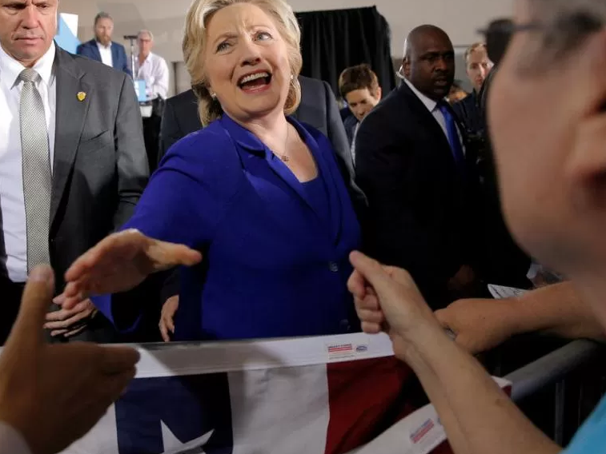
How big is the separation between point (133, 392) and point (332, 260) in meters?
0.51

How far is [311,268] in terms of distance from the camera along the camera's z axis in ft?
4.54

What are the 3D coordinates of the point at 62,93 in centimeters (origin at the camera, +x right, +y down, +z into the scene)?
(-77, -43, 211)

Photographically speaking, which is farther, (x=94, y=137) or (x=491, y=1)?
(x=491, y=1)

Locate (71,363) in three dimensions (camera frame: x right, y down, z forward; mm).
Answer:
(-259, 153, 742)

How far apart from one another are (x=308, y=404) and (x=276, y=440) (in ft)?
0.26

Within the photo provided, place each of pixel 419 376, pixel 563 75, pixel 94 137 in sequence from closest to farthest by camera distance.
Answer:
pixel 563 75, pixel 419 376, pixel 94 137

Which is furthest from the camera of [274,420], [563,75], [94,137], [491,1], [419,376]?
[491,1]

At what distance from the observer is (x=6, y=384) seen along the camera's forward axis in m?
0.65

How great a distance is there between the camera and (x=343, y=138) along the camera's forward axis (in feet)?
7.36

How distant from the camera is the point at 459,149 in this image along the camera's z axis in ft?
9.28

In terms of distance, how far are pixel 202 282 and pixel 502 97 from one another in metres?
0.99

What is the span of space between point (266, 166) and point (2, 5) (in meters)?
1.18

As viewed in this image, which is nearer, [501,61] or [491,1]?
[501,61]

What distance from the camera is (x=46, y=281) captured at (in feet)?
2.19

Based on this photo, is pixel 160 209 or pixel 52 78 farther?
pixel 52 78

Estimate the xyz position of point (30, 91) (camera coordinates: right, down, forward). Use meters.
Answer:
(-0.85, -0.43, 2.07)

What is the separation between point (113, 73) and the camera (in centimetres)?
223

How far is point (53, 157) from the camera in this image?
2.06 metres

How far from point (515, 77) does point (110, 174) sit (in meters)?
1.84

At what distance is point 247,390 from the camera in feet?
3.66

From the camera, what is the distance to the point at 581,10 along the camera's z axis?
421mm

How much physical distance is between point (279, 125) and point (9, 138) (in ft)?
3.23
